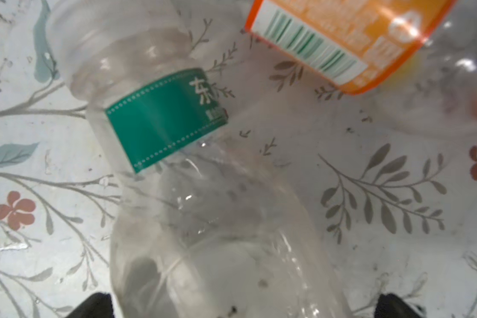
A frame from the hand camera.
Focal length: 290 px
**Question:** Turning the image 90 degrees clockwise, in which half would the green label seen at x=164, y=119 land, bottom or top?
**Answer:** top

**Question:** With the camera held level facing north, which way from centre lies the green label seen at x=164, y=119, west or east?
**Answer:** west

